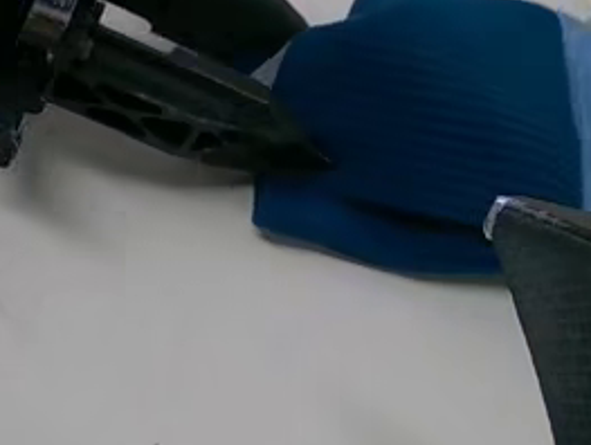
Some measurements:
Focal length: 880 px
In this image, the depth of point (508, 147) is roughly 22.2 centimetres.
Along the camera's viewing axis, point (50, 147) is 23.0 centimetres out.
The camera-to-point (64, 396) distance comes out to 19.0 centimetres.
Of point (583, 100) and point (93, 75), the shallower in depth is point (93, 75).
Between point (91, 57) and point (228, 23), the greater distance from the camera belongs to point (228, 23).
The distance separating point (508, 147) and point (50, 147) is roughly 11.6 centimetres.
